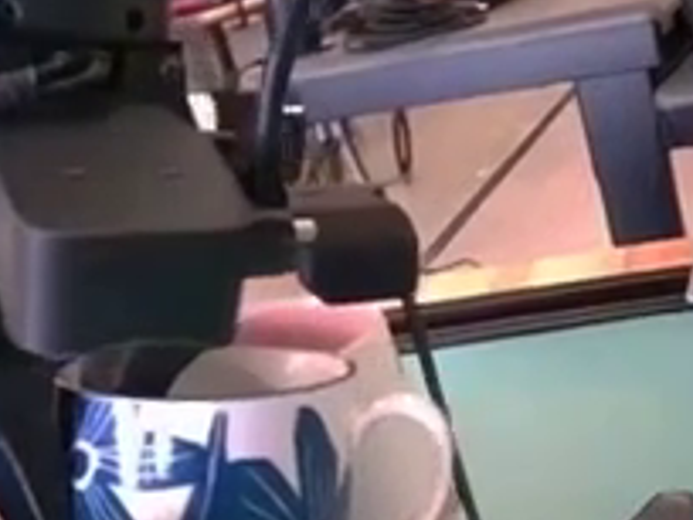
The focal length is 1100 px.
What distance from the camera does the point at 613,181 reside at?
111.0cm

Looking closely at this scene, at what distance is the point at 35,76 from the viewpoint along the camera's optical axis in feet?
0.927

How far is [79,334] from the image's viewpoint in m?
0.258

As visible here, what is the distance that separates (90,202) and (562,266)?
0.588 m

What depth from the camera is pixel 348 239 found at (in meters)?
0.322

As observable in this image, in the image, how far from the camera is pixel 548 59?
108.2 cm

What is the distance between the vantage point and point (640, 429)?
21.78 inches

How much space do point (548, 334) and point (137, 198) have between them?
47.9 centimetres

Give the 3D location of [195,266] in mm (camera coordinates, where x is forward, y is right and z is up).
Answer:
(261, -31, -2)

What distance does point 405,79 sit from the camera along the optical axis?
3.768 ft

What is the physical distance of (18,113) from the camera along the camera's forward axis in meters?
0.280

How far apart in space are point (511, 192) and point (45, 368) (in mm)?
3314

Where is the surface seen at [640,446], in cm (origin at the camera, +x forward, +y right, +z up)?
(53.5, 14.6, -9.3)

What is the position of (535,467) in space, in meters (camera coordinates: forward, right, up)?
(0.552, 0.095, -0.105)

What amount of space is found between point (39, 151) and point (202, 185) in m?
0.034

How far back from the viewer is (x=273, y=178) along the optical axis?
280 mm
